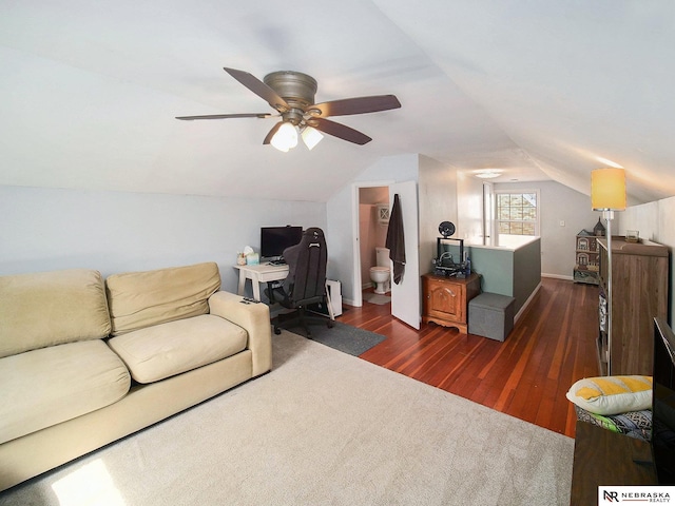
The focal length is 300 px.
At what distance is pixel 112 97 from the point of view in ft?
6.85

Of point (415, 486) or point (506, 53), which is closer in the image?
point (506, 53)

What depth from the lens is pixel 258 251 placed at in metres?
4.13

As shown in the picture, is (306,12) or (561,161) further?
(561,161)

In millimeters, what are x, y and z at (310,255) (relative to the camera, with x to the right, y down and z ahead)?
(-306, 30, 3422)

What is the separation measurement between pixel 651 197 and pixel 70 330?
185 inches

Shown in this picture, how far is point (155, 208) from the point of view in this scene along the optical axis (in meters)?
3.22

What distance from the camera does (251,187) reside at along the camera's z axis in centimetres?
378

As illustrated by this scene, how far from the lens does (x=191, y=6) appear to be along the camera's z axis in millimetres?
1265

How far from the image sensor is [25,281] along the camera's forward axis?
226 centimetres

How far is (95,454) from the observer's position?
1873 mm

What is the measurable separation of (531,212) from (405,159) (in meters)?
4.26

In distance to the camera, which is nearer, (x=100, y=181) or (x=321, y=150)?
(x=100, y=181)

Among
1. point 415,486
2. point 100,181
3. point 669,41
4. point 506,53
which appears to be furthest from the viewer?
point 100,181

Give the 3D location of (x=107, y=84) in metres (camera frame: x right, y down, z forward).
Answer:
(-1.53, -1.12, 2.00)

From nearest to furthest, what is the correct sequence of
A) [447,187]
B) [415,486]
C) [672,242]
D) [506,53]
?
[506,53], [415,486], [672,242], [447,187]

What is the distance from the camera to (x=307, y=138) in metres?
2.24

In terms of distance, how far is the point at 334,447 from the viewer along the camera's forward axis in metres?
1.88

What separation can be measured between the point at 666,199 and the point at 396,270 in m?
2.52

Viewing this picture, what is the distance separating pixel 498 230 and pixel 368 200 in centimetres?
353

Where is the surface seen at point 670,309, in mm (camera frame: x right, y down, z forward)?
(2104, 357, 1902)

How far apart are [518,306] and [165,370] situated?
4108 millimetres

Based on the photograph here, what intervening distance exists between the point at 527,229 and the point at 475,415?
5.86 metres
